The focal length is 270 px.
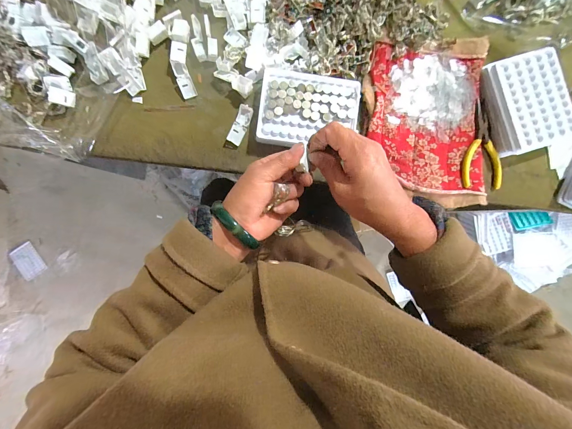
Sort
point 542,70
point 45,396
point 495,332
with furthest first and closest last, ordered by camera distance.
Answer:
1. point 542,70
2. point 495,332
3. point 45,396

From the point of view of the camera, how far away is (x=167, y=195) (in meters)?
1.07

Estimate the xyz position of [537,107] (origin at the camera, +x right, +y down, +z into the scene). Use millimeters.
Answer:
(337, -144, 356)

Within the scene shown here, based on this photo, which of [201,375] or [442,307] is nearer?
[201,375]

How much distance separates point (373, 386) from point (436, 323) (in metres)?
0.19

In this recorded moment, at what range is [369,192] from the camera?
25.5 centimetres

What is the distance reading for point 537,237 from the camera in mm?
742

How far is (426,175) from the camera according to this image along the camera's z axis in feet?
1.22

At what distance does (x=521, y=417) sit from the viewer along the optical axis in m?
0.14

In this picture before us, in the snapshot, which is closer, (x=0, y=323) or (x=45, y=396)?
(x=45, y=396)

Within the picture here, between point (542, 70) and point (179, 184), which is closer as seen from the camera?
point (542, 70)

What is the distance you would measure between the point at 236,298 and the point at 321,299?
3.34 inches

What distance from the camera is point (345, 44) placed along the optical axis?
0.36 m

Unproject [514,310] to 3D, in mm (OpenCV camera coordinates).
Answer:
(214, 90, 250)

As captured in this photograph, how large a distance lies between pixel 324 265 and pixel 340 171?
17.9 centimetres

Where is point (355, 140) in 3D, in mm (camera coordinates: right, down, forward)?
(67, -71, 256)

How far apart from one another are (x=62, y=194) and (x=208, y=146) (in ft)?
3.19

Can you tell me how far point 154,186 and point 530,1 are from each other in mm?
1131

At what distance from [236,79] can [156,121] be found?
4.94 inches

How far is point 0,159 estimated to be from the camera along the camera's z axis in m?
0.96

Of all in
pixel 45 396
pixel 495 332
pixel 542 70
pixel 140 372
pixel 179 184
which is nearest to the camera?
pixel 140 372

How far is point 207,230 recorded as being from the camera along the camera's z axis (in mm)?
275

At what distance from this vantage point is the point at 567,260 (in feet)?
2.46
